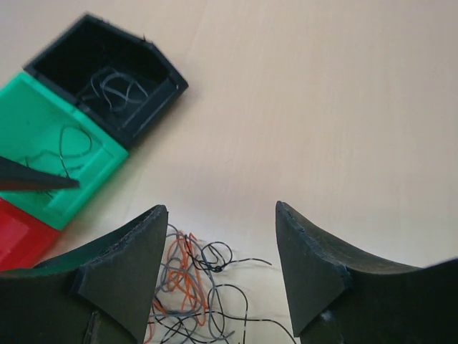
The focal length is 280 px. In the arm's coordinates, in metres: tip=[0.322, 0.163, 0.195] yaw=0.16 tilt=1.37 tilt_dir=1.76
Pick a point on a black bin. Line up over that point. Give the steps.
Black bin: pixel (110, 73)
Going straight down, the gripper lands at: (256, 267)
Error right in the image: about -0.212 m
Error up in the image: about 0.301 m
Image right, in the arm's axes = (cos(yaw), sin(yaw)) = (cos(0.16), sin(0.16)) = (0.987, 0.159)
Image up, in the arm's axes = (-sin(yaw), cos(yaw)) = (-0.159, 0.987)
Move = error right * image right + error up * image up = -0.212 * (0.987, 0.159) + 0.301 * (-0.159, 0.987) = (-0.257, 0.263) m
Goal = tip + move = (0.322, 0.163) + (-0.257, 0.263) = (0.065, 0.426) m
Length of the move = sqrt((-0.257)^2 + 0.263^2) = 0.368 m
Already lined up (within 0.02 m)? 0.368 >= 0.02, so no
